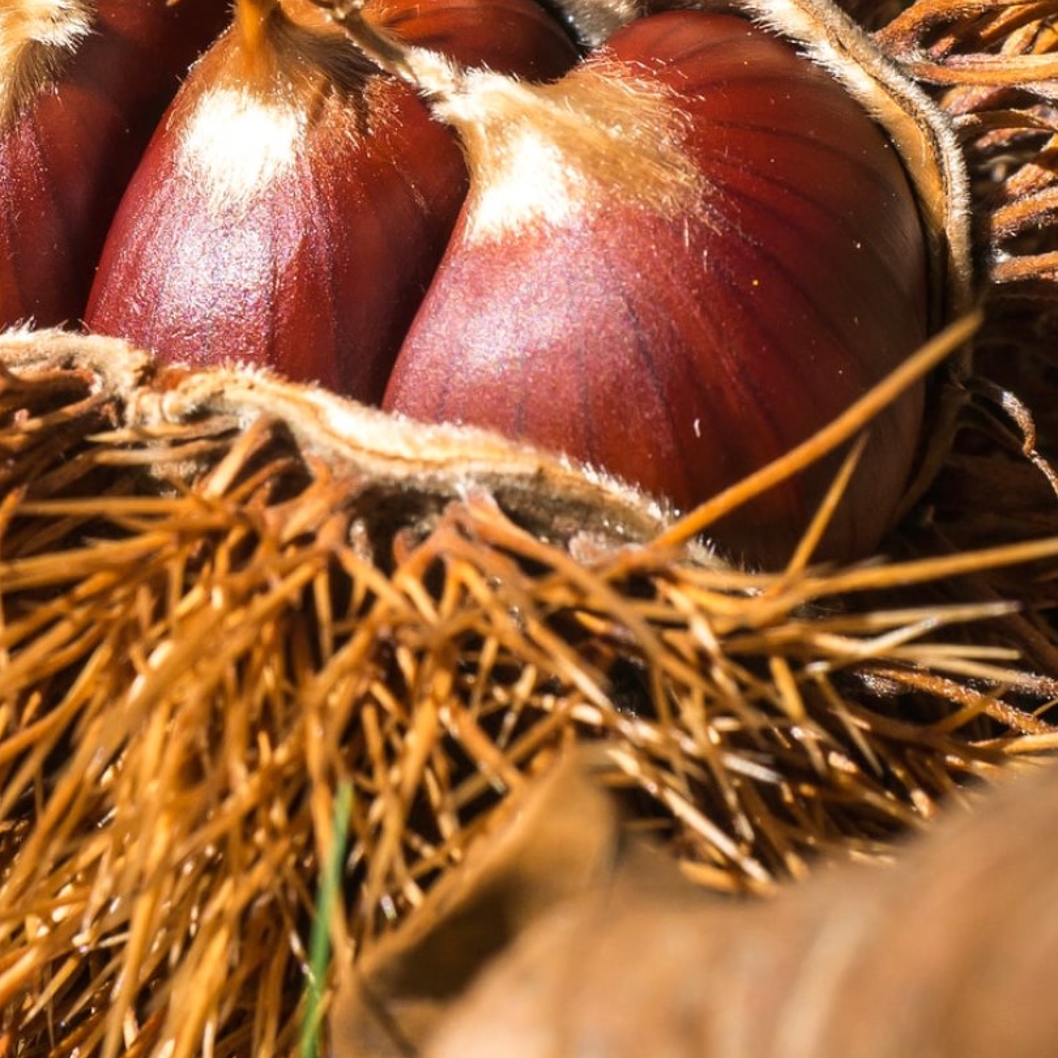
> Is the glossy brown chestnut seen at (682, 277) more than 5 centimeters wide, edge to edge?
no
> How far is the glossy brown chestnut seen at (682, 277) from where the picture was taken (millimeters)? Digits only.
160
